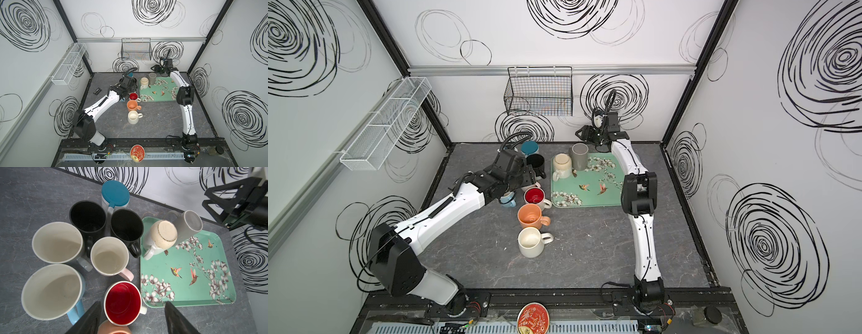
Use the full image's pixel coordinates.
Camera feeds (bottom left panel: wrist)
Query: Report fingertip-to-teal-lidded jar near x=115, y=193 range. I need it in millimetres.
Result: 286 mm
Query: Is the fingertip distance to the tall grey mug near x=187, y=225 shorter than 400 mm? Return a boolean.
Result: true
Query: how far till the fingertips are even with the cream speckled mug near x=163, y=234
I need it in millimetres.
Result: 201 mm
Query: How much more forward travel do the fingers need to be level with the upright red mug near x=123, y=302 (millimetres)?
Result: 118 mm
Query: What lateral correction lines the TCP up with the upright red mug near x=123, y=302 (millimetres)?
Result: 26 mm to the left
